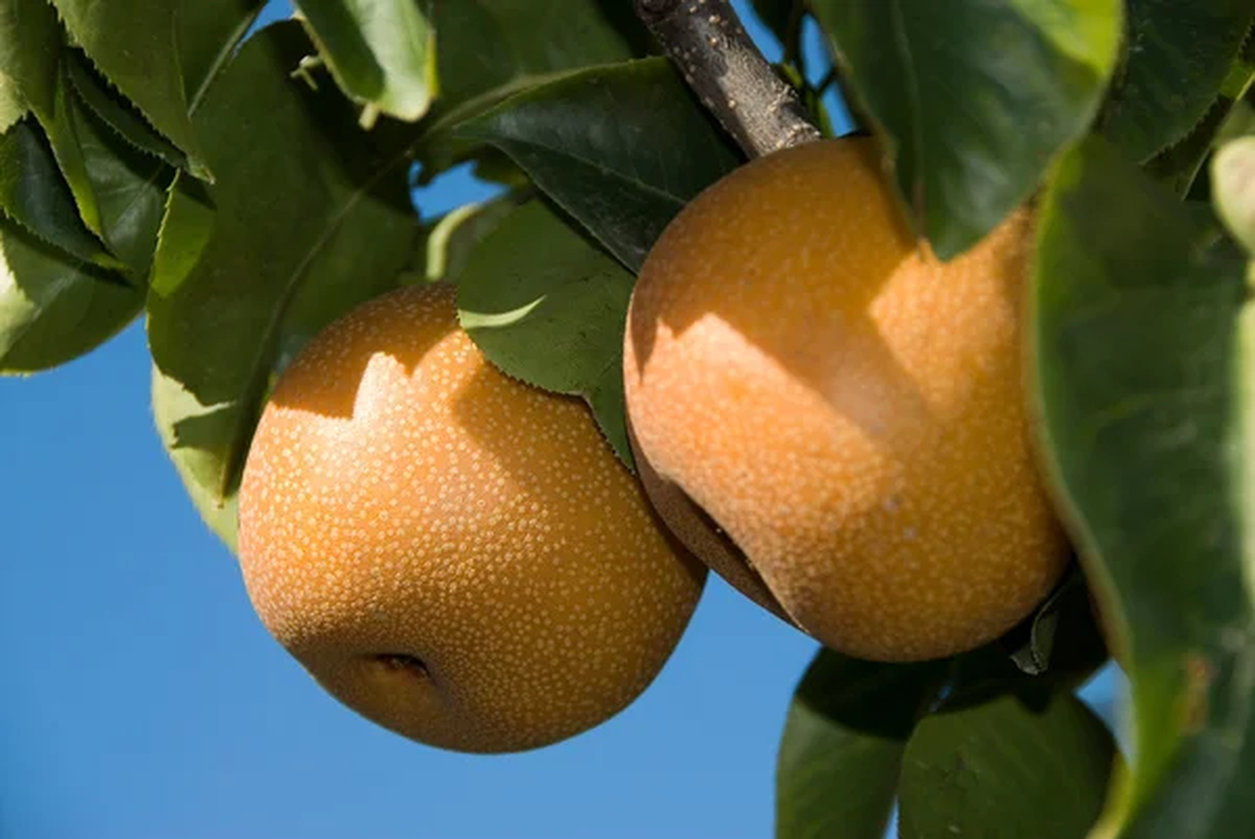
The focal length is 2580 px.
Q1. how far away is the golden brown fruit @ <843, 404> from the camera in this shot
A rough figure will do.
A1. 15 in

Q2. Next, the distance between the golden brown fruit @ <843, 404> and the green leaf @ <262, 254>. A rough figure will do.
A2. 7 in

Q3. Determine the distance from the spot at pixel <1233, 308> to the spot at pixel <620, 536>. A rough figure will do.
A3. 6 in

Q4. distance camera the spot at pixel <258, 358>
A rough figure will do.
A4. 20 in

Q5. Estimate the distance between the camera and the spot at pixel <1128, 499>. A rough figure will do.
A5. 13 in

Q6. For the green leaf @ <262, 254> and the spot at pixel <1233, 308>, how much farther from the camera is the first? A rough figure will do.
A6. 6 in

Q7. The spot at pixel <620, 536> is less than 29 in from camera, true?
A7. Yes

